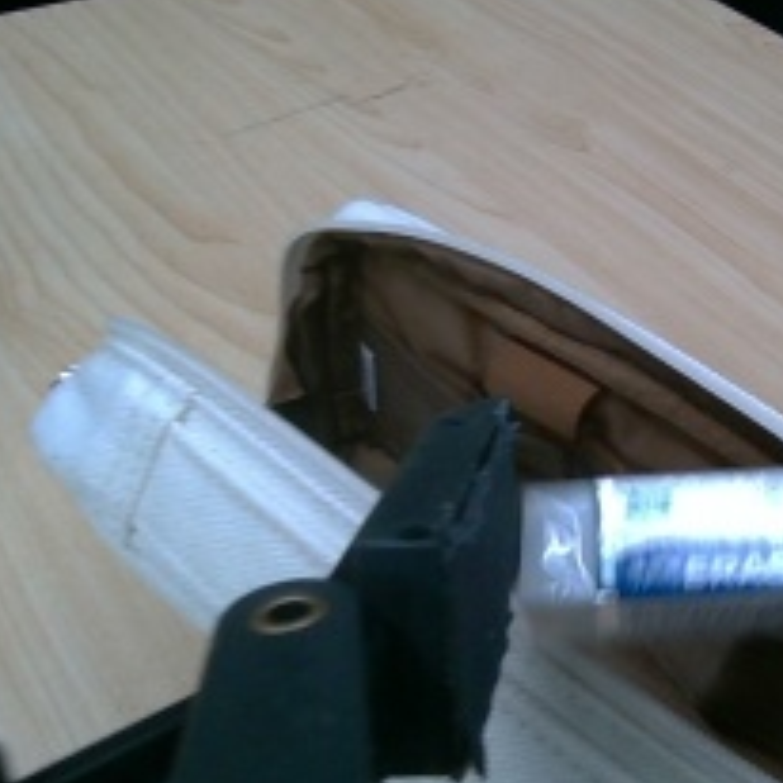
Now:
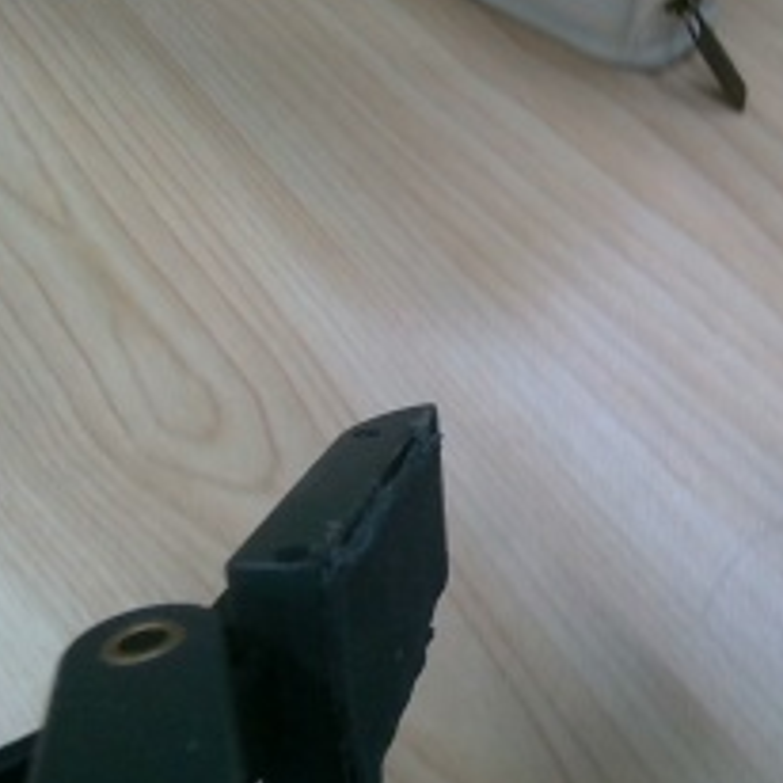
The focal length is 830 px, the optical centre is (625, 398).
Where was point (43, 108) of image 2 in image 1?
out of view
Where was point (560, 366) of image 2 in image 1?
out of view
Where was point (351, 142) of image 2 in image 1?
out of view
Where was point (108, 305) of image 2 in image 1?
out of view
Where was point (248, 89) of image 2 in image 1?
out of view
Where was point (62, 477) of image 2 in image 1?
out of view
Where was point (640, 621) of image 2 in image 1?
out of view
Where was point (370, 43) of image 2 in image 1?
out of view
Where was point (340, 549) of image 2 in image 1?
on the gripper
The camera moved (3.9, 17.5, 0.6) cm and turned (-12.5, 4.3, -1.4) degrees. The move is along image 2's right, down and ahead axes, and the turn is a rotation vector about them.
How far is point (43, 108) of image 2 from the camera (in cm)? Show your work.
Match in image 1: out of view, so can't triangulate
Depth by eye ≈ 16.5 cm
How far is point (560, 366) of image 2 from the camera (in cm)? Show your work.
Match in image 1: out of view, so can't triangulate
Depth by eye ≈ 16.1 cm
